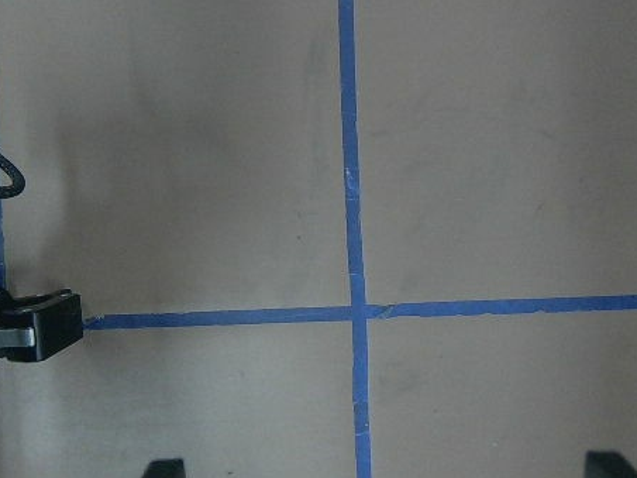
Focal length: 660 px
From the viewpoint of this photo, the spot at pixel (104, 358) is 18.0 in away.
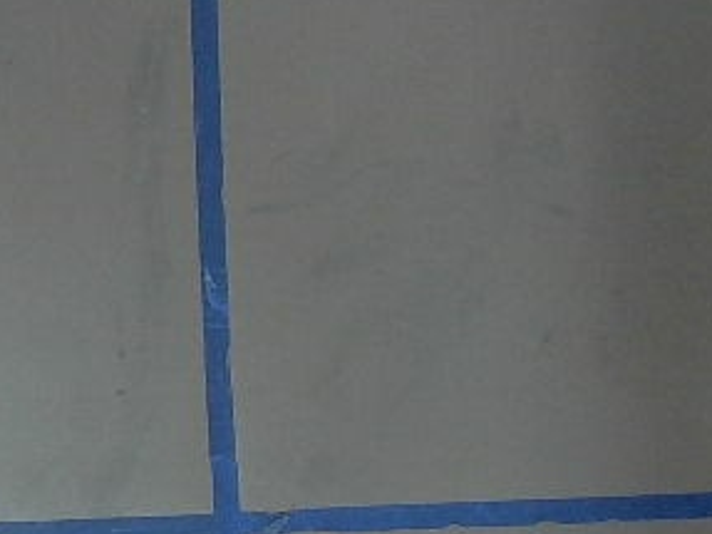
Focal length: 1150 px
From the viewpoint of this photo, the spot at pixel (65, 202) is 16.9 in away.
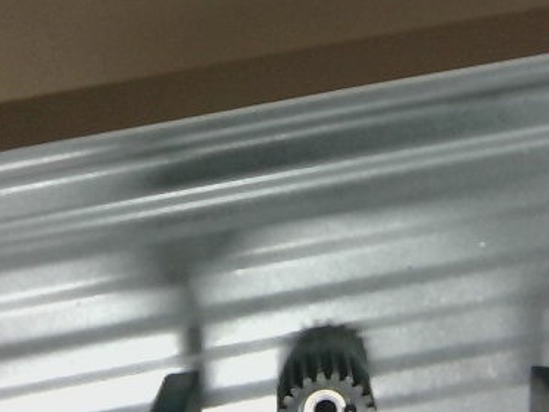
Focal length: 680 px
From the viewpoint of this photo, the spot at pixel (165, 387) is 5.5 in away.
